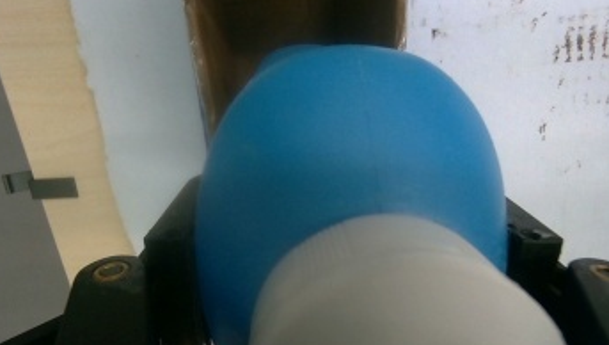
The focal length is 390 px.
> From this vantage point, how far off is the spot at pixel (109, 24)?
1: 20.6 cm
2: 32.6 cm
2
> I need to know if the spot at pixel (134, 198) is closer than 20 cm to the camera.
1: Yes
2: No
2
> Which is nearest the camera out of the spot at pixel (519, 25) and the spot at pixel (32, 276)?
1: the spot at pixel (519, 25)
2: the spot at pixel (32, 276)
1
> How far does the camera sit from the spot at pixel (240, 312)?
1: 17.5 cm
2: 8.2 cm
2
